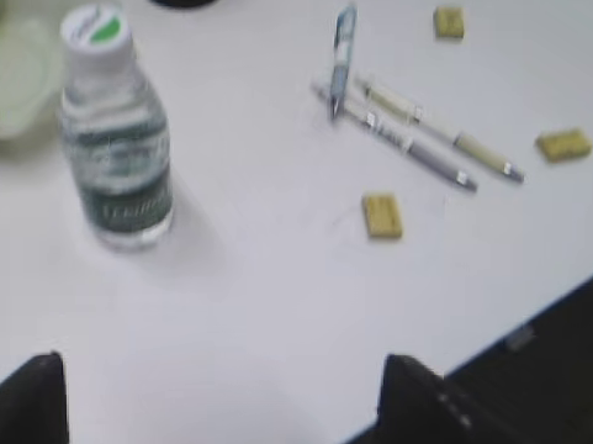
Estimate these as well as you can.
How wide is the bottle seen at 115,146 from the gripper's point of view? 5.4 cm
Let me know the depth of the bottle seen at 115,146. 30.4 cm
